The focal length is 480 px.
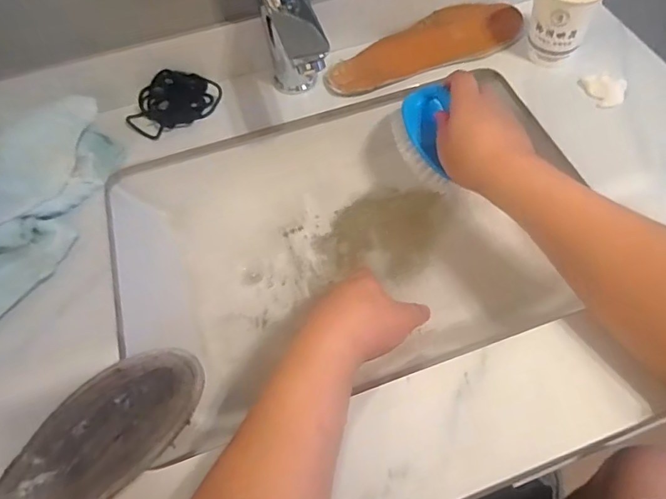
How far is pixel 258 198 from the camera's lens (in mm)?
540

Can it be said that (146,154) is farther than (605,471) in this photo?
No

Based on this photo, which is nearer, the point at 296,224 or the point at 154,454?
the point at 154,454

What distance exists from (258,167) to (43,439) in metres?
0.31

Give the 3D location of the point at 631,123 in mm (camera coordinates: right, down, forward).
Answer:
(308, -130, 476)

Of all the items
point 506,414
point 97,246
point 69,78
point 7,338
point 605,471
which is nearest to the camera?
point 506,414

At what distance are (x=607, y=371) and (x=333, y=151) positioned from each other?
1.190 ft

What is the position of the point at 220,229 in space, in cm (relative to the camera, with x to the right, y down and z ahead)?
(-11.9, -2.1, 52.3)

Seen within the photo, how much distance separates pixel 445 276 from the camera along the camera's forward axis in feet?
1.67

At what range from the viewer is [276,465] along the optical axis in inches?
11.51

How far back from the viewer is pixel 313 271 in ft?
1.74

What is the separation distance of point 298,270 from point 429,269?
0.14m

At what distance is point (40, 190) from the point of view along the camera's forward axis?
466 mm

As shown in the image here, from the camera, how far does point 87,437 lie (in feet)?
1.20

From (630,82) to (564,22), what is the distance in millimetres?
103

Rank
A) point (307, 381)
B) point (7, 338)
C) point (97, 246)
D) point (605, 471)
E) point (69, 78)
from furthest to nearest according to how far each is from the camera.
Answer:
1. point (605, 471)
2. point (69, 78)
3. point (97, 246)
4. point (7, 338)
5. point (307, 381)

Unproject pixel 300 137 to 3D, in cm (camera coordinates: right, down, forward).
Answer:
(-3.7, -12.7, 55.2)

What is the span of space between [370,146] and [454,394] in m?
0.32

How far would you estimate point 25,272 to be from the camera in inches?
17.22

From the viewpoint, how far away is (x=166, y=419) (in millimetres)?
381

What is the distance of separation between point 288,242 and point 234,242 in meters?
0.06

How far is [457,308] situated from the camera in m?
0.48

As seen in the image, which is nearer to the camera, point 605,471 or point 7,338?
point 7,338
